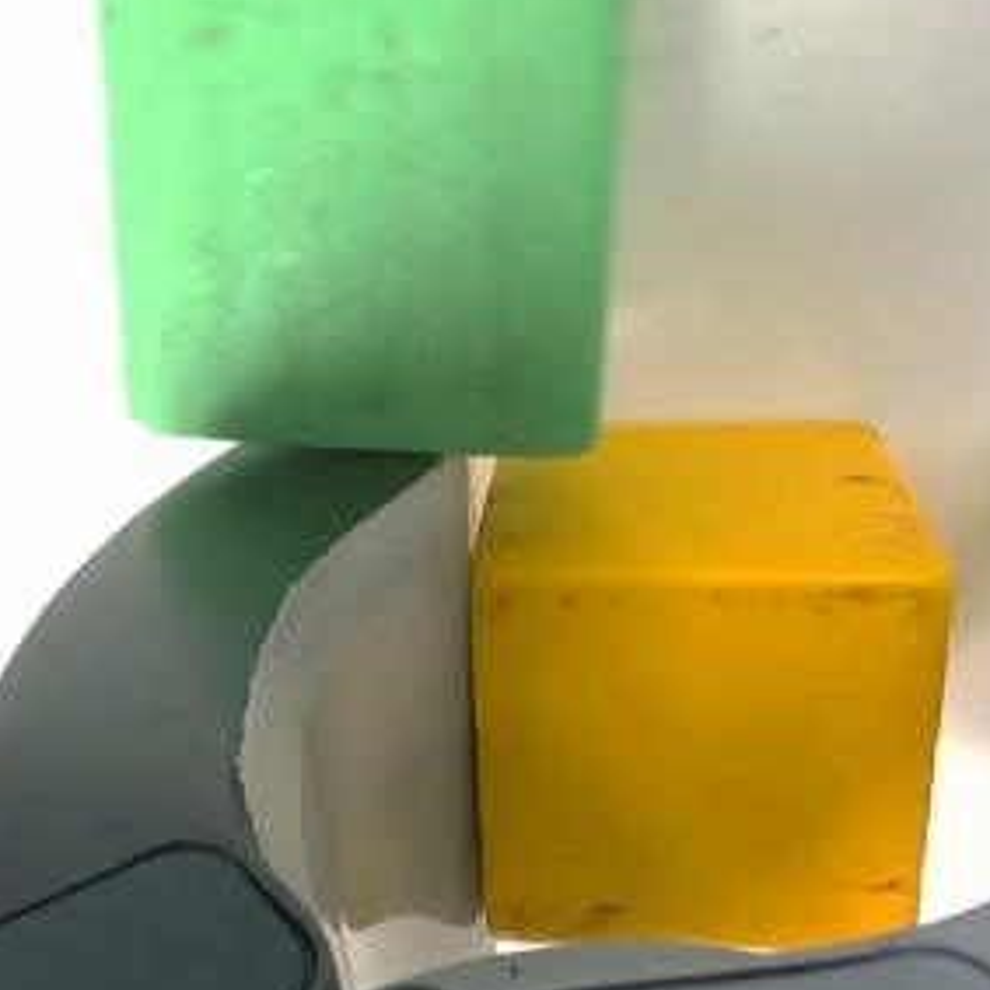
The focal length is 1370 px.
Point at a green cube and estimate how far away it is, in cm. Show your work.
Position in the image: (365, 113)
Endpoints: (113, 183), (610, 190)
Size in the image = sqrt((610 - 113)^2 + (190 - 183)^2) = 497 px
True size ≈ 3.7 cm
Distance = focal length * true size / size in the image = 1370 * 3.7 / 497 = 10.2 cm
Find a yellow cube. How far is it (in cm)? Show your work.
Position in the image: (715, 603)
Endpoints: (477, 685), (939, 685)
Size in the image = 939 - 477 = 462 px
True size ≈ 3.7 cm
Distance = focal length * true size / size in the image = 1370 * 3.7 / 462 = 11.0 cm
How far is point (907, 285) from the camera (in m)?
0.140
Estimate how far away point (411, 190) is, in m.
0.100
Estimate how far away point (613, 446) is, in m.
0.141
